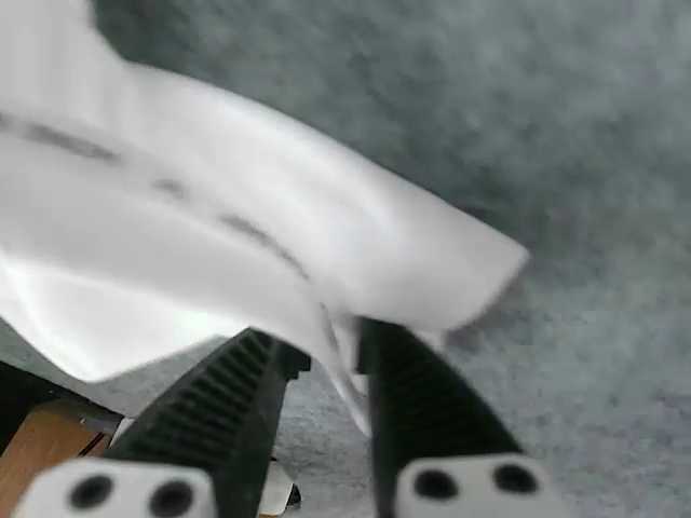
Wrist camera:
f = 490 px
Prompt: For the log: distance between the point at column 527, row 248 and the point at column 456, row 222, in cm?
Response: 2.1 centimeters

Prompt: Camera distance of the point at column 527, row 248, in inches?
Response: 4.9 inches

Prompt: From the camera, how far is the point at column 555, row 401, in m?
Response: 0.175 meters

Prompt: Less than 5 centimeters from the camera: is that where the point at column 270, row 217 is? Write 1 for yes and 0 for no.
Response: 0

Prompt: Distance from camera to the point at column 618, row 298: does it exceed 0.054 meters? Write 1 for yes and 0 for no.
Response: 1

